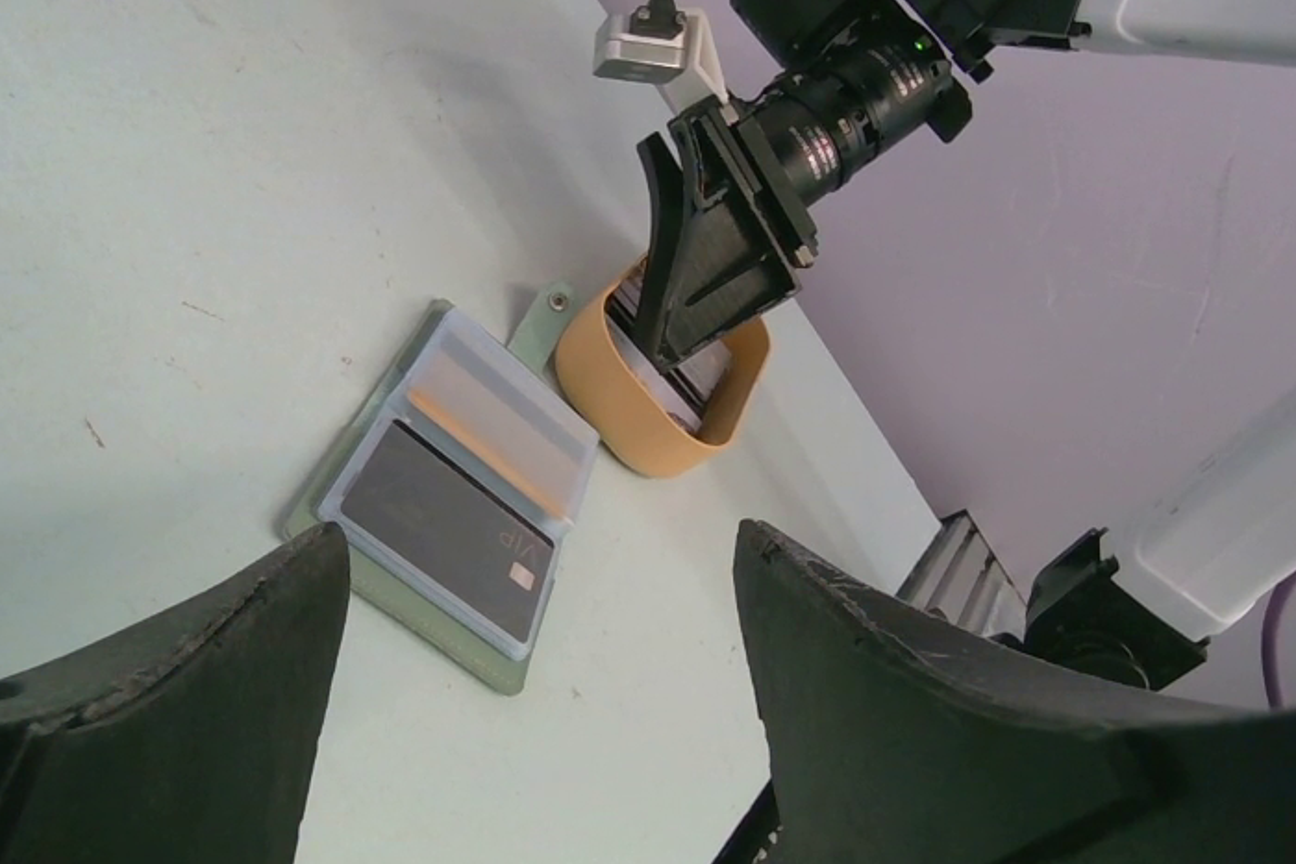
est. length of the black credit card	85mm
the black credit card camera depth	293mm
